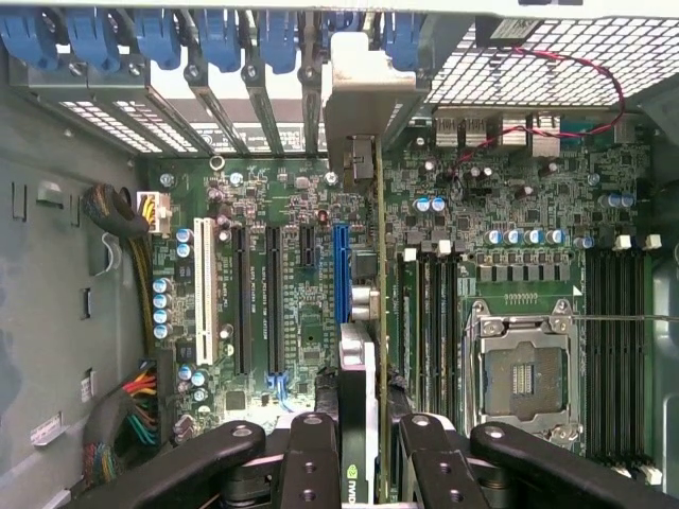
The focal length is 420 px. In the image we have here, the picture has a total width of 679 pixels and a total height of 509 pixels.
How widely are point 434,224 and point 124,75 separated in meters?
0.18

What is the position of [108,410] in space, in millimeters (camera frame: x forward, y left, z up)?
(194, 108, -71)

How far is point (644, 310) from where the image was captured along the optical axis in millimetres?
269

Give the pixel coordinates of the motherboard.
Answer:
[296,211]

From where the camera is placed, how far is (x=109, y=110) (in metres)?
0.17

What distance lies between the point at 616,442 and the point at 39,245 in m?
0.34

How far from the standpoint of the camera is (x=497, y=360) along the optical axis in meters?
0.26

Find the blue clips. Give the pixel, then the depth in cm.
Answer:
(160,36), 13.4 cm

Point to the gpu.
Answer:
(360,355)

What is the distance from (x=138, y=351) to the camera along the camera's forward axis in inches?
9.63

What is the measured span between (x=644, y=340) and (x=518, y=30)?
24.0 centimetres

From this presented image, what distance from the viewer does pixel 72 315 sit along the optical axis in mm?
184

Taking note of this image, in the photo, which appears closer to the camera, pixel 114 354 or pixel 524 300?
pixel 114 354

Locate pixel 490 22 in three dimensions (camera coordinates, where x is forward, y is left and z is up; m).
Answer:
(0.125, -0.046, 0.072)

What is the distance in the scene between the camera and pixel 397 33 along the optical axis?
5.40 inches

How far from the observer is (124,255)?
235 millimetres

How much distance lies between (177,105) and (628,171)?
10.89 inches

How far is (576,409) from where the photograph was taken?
269mm

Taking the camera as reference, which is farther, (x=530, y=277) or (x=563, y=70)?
(x=530, y=277)

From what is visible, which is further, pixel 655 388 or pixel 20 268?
pixel 655 388
